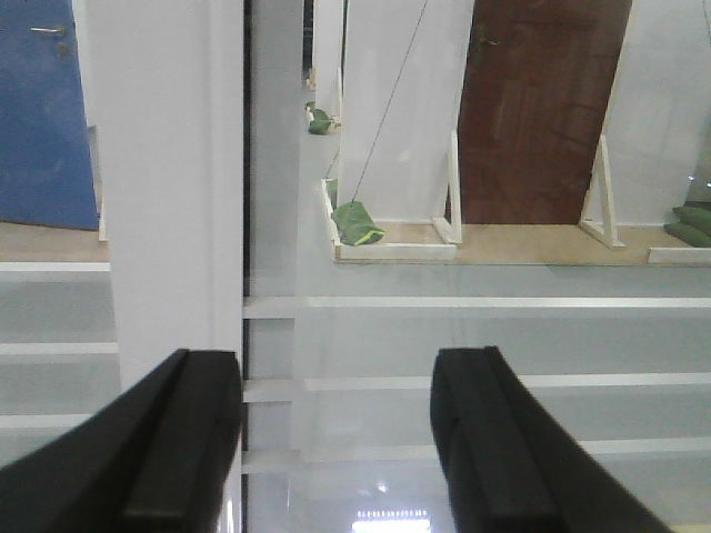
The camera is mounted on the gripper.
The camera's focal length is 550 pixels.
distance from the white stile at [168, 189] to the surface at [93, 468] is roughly 27.1 centimetres
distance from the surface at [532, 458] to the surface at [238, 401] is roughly 5.7 centimetres
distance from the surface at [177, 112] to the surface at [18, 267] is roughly 14.9 centimetres
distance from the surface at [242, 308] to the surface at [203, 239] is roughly 5.5 centimetres
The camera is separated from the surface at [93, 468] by 7.2 centimetres.
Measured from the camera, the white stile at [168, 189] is 32.6 centimetres away.
